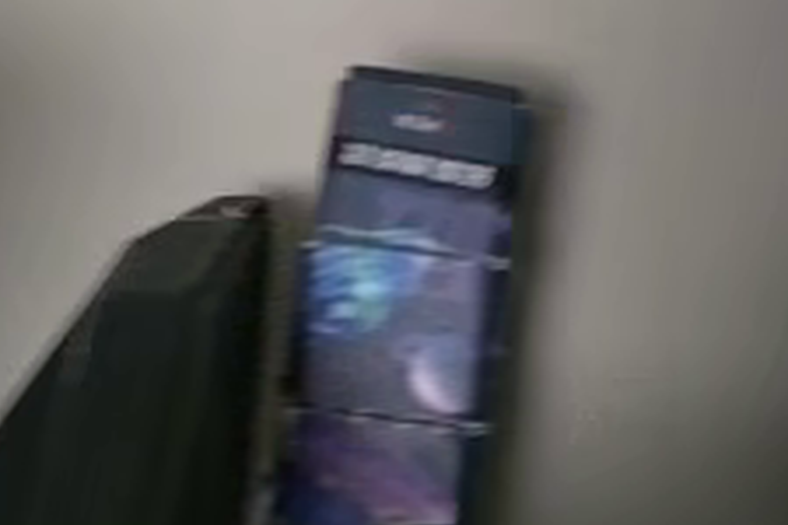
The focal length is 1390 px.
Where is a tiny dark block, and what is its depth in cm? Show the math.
Pixel: (397, 334)
Edge pixels: (297, 322), (512, 348)
Size in the image = sqrt((512 - 297)^2 + (348 - 322)^2) = 217 px
Physical size: about 1.8 cm
Depth = focal length * physical size / size in the image = 1390 * 1.8 / 217 = 11.5 cm
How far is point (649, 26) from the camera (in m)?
0.123
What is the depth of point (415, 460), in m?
0.110
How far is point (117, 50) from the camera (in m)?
0.127
